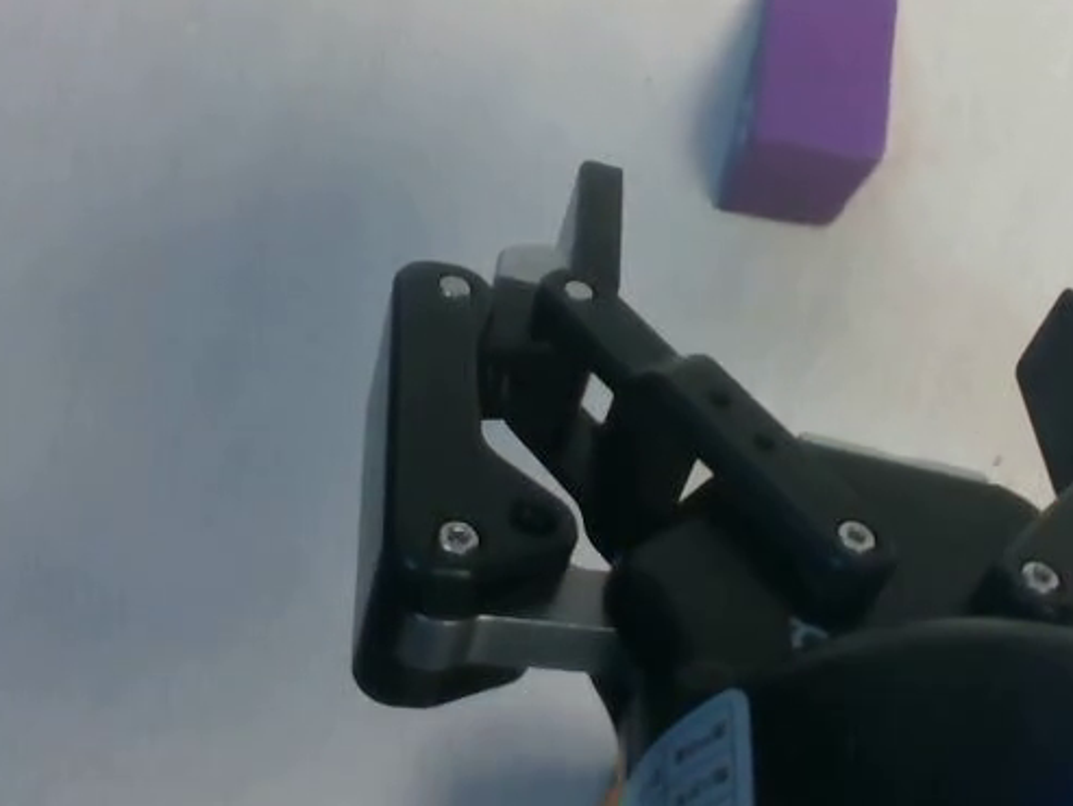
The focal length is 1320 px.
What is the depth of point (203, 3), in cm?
30.3
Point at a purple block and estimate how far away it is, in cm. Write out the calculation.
Position in the image: (812, 116)
Opposite edges: (748, 84), (887, 112)
Apparent span = sqrt((887 - 748)^2 + (112 - 84)^2) = 142 px
Real span ≈ 3.1 cm
Distance from the camera = focal length * real span / apparent span = 1320 * 3.1 / 142 = 28.8 cm
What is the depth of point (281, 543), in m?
0.386
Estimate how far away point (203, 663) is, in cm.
41.0
